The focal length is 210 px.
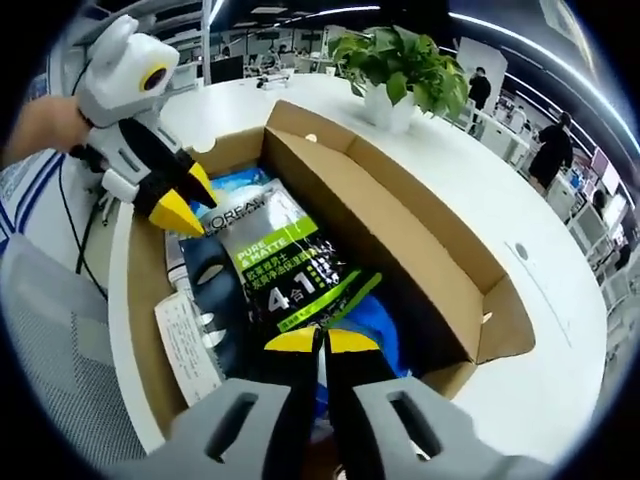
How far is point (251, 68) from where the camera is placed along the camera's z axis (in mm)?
3955

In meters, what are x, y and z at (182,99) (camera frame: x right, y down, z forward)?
(-0.738, -0.732, 0.764)

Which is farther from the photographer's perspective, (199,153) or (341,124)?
(341,124)

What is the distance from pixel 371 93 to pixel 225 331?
56.9cm

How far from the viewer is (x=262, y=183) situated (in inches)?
9.26

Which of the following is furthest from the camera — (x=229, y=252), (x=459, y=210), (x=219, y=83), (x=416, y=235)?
(x=219, y=83)

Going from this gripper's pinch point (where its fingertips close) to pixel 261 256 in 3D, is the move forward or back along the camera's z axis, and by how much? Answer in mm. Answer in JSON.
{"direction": "forward", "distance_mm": 23}

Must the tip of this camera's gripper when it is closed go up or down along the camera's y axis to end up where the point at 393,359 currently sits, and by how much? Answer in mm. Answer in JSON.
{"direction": "down", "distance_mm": 19}

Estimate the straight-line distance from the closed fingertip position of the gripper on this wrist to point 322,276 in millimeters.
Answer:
33

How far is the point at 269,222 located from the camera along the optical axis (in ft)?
0.56

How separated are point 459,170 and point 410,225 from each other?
34.5cm

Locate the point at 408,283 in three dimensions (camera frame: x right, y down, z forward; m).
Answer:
(0.050, 0.027, 0.111)

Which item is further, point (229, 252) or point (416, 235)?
point (416, 235)

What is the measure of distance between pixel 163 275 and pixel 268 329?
108 mm

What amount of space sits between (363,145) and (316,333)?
0.937 ft

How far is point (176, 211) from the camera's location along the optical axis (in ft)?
0.42

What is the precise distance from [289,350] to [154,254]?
0.485 ft

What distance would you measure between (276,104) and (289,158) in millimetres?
89

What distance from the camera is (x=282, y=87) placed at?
0.80 meters

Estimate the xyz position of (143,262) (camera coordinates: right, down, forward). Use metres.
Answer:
(-0.131, 0.019, 0.115)

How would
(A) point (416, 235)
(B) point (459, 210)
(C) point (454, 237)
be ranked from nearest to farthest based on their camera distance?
(A) point (416, 235) < (C) point (454, 237) < (B) point (459, 210)

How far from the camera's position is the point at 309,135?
26.8 cm

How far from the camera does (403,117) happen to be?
46.4 cm

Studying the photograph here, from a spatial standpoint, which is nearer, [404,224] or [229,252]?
[229,252]

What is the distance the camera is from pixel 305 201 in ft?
0.61

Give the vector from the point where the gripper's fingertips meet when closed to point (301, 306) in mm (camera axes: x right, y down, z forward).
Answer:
(-24, -10, 3)

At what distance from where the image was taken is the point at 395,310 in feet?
0.40
